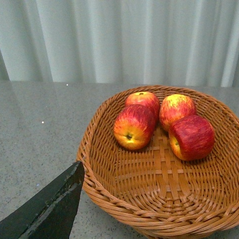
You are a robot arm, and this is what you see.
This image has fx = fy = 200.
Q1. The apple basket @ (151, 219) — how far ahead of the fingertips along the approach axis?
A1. Around 1.1 in

